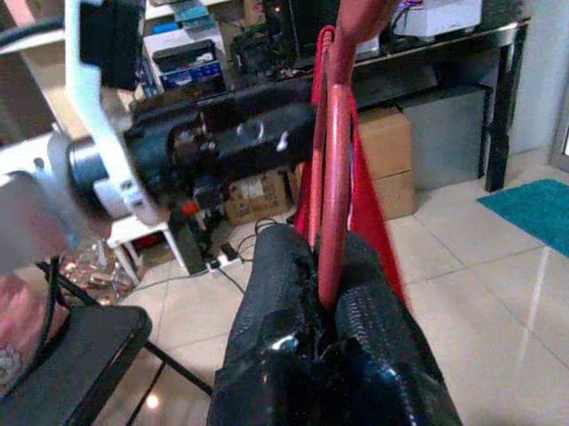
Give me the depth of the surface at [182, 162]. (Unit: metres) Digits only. 0.166
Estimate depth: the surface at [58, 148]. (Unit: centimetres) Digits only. 16.8
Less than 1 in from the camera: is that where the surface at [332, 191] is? Nope.
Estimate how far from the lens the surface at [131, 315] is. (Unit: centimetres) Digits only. 87.0
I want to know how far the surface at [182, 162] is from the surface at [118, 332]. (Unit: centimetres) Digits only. 81.0
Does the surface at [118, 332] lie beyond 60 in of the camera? Nope.
